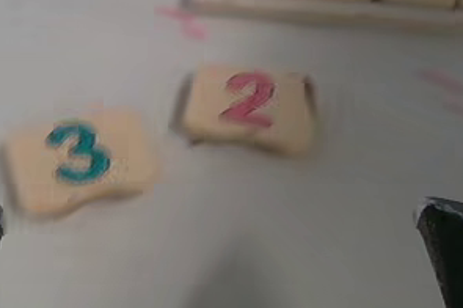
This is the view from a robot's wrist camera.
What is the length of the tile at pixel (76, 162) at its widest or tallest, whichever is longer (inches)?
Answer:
about 1.5 inches
